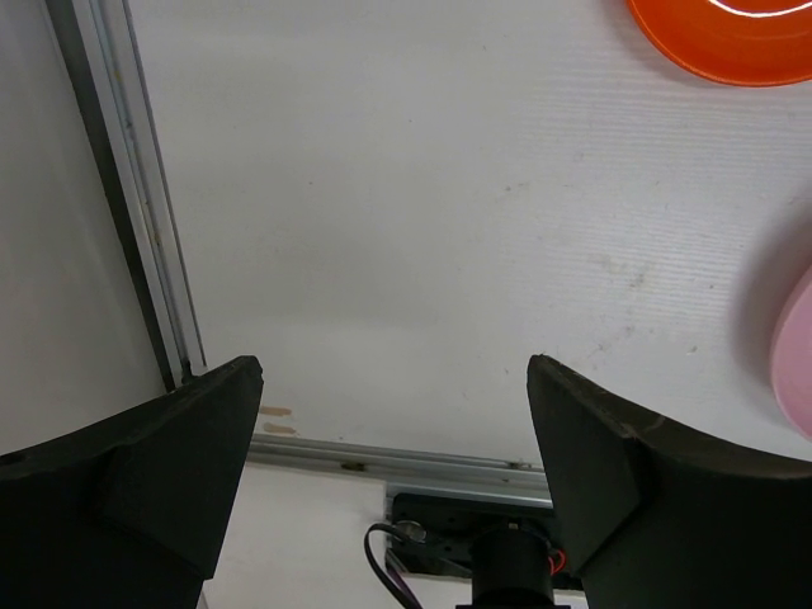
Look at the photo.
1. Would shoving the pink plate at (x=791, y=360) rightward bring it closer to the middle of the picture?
no
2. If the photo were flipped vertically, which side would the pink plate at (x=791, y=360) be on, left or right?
right
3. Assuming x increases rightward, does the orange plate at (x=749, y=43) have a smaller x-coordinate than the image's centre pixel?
no
